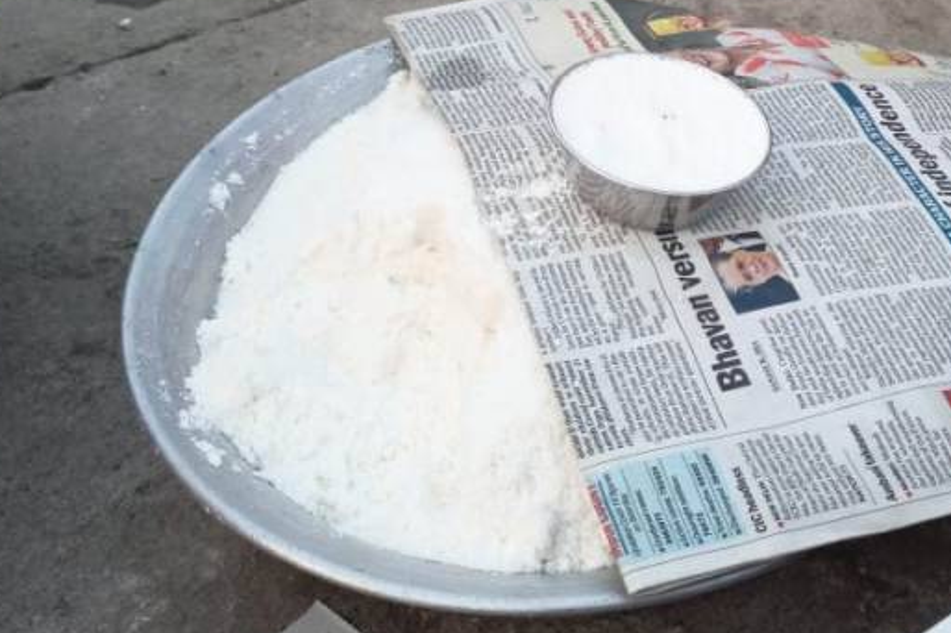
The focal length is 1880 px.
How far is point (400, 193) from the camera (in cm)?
90.9
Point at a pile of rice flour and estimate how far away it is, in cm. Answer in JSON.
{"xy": [391, 354], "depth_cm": 84.9}
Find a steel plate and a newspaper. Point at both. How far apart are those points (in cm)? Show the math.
Steel plate: at (172, 356), depth ≈ 84.8 cm
Newspaper: at (818, 291), depth ≈ 88.0 cm
Difference across the image ≈ 29.6 cm
Depth difference = 88.0 − 84.8 = 3.2 cm
Distance = √(difference across the image² + depth difference²) = √(29.6² + 3.2²) = 29.8 cm
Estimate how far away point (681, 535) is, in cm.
79.1
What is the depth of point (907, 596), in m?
0.885
